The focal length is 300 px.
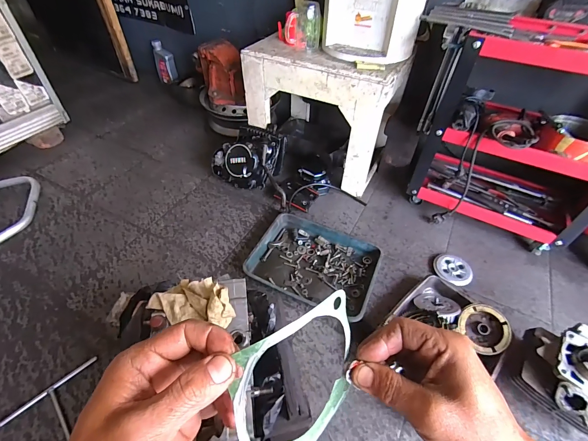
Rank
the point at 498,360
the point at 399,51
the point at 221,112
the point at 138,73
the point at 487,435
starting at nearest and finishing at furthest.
the point at 487,435 < the point at 498,360 < the point at 399,51 < the point at 221,112 < the point at 138,73

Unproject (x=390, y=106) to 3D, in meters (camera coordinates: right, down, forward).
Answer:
(0.365, -0.430, 1.145)

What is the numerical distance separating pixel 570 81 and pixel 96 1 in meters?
1.93

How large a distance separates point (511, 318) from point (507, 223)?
0.31 meters

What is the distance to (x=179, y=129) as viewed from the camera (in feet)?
4.51

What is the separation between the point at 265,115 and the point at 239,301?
2.500 ft

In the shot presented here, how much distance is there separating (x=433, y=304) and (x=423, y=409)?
2.124 ft

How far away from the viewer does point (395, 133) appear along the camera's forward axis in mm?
1059

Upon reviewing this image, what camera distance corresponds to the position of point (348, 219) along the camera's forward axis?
104.9cm

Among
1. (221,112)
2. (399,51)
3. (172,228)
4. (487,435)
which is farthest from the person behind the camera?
(221,112)

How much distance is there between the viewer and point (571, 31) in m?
0.79

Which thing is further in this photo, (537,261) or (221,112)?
(221,112)

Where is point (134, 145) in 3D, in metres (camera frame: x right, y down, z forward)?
(-0.675, -0.317, 1.281)

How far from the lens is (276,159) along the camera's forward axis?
1099 mm

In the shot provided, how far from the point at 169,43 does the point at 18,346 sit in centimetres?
143.4

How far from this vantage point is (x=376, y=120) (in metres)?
0.90

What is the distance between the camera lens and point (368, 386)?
0.23 m

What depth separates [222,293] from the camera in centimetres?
48.8

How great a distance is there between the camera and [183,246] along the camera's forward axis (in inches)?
37.37

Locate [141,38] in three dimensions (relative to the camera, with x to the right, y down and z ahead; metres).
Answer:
(-0.771, -0.920, 1.531)

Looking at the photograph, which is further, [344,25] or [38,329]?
[344,25]

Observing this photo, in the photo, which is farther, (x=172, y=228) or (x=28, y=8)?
(x=28, y=8)

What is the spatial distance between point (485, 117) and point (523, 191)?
35.2 centimetres
